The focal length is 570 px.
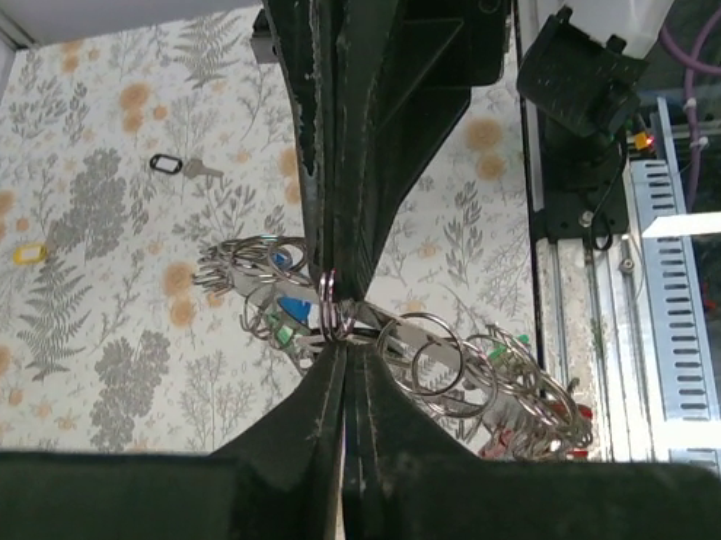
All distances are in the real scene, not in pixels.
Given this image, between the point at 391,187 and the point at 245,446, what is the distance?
0.282 feet

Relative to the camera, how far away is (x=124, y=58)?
0.768 metres

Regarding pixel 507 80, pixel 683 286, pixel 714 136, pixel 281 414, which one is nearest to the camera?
pixel 281 414

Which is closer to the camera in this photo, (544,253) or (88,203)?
(544,253)

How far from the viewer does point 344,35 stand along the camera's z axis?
0.384 feet

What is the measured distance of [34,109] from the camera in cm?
77.8

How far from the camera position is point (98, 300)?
0.629 meters

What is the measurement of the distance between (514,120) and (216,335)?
0.376m

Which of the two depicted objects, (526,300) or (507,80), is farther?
(507,80)

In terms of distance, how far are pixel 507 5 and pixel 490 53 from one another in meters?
0.013

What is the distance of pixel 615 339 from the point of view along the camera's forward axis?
18.89 inches

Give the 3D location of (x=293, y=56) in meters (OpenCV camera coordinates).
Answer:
(-0.015, -0.046, 0.123)

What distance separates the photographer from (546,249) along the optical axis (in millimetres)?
524

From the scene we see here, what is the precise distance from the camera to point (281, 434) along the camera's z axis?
8.4 cm

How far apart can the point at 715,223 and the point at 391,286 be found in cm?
29.2

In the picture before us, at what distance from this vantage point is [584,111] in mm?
428

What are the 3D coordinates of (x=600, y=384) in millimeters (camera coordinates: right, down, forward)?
(200, 96, 469)

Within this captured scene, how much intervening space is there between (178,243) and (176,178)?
0.087m

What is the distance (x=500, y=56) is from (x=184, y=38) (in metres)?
0.696

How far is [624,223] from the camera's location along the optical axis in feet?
1.665

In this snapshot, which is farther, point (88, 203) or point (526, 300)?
point (88, 203)

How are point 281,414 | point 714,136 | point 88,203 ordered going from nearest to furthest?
point 281,414
point 714,136
point 88,203

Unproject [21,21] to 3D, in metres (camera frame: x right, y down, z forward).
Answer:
(-0.506, -0.371, 0.841)
